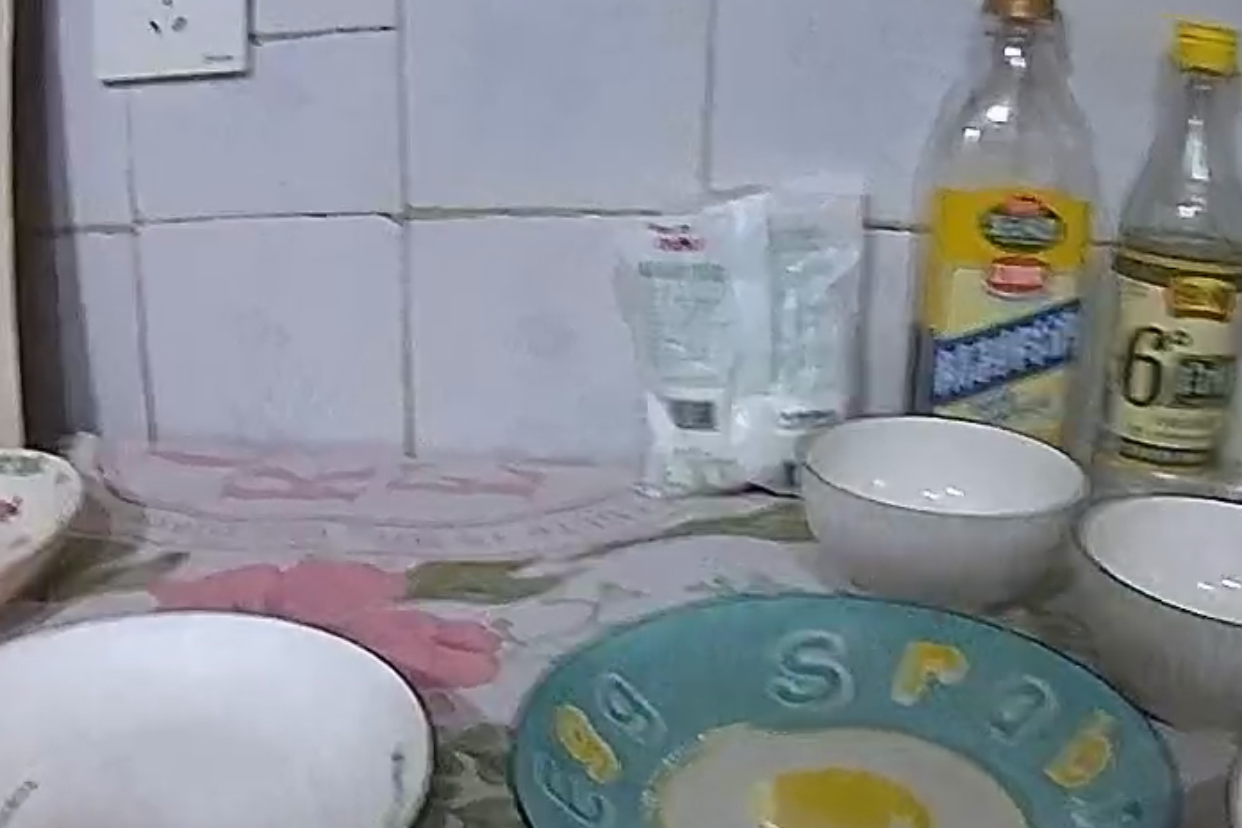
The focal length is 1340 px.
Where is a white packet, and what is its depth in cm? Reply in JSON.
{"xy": [687, 275], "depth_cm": 61.3}
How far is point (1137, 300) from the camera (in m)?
0.596
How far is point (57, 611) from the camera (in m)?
0.513
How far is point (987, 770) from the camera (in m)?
0.433
